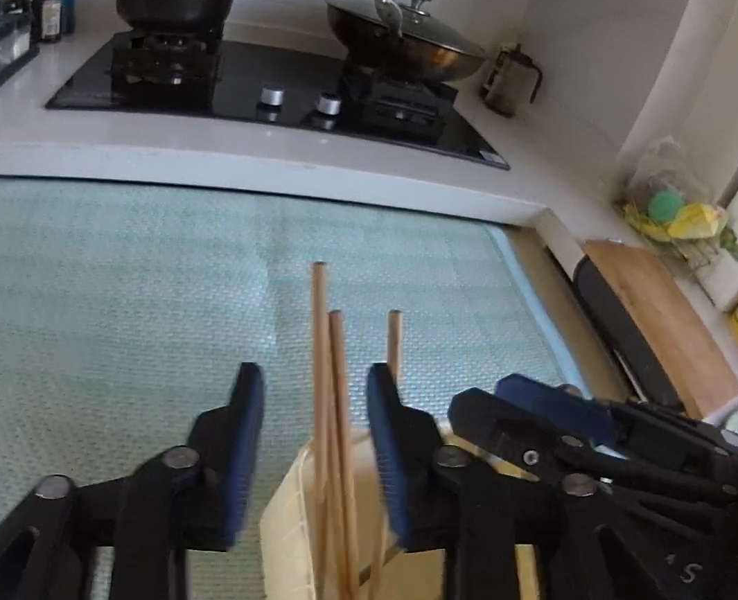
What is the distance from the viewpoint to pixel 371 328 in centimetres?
44.0

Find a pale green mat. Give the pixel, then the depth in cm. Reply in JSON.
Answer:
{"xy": [73, 307], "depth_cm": 32.4}

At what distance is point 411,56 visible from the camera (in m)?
0.611

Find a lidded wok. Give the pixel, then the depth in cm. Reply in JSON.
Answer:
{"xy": [405, 34], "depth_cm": 56.4}

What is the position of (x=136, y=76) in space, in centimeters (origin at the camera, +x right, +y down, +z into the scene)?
(-35.6, -34.9, 53.1)

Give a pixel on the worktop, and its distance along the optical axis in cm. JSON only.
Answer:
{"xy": [204, 141], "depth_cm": 47.1}

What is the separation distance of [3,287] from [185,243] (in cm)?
20.3

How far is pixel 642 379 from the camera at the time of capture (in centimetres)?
47.5

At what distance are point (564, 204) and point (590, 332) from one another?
0.830 ft

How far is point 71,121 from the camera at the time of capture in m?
0.416

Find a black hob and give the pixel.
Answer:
(274,86)

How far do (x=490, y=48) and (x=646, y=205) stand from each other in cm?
60.4

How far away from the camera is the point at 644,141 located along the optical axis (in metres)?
0.722

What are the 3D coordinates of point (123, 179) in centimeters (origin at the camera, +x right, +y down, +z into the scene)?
(-29.5, -14.4, 44.1)

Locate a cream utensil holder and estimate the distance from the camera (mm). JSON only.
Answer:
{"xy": [287, 543], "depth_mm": 191}

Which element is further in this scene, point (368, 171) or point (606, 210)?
point (606, 210)

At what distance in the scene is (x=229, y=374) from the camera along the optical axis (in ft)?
1.143

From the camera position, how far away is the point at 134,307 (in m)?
0.353

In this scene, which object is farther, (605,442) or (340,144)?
(340,144)

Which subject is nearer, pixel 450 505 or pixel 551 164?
pixel 450 505

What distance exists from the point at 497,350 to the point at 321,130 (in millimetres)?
382

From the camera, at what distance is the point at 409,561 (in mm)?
278
